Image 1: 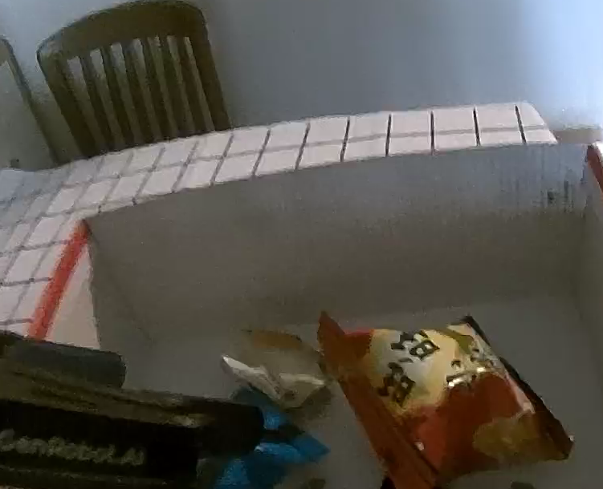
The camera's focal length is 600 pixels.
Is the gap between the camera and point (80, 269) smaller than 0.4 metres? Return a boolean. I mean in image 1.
True
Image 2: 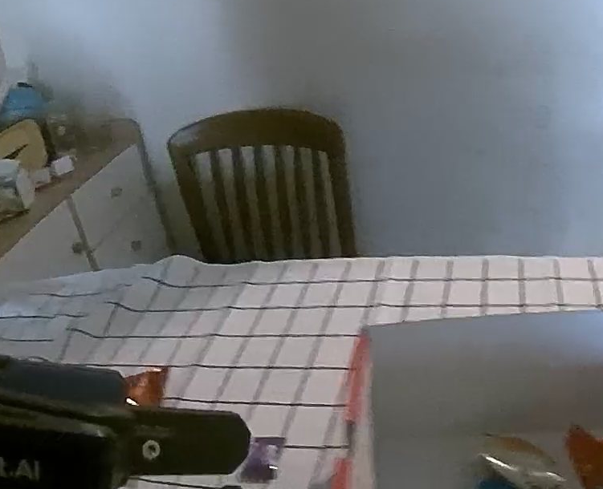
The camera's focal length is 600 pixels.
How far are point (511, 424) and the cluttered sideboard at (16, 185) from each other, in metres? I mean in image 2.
Approx. 0.976 metres
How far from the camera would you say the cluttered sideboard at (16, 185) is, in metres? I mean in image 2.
Approx. 1.039 metres
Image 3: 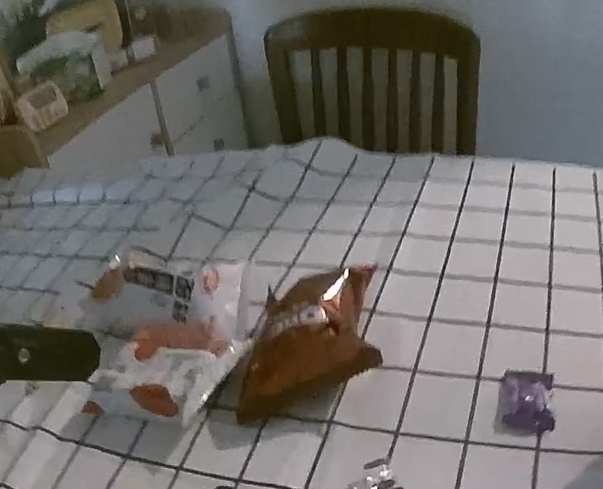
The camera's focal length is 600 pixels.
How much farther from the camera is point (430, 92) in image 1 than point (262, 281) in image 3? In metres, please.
0.745 metres
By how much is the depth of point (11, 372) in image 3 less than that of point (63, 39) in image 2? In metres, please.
1.132 metres
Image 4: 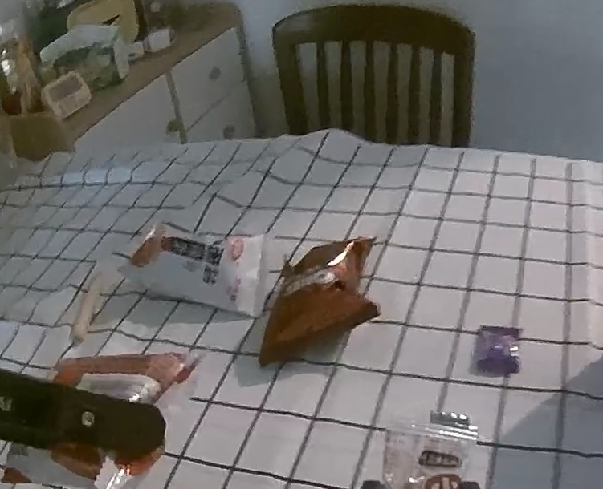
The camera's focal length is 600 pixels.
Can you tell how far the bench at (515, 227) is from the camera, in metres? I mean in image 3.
Approx. 0.450 metres
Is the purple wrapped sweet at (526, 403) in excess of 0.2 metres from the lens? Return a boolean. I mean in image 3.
True
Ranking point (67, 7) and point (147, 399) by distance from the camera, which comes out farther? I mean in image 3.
Point (67, 7)
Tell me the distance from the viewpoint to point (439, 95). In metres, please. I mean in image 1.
Approx. 1.189 metres
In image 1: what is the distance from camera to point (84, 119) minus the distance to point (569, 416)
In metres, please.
Approx. 1.025 metres
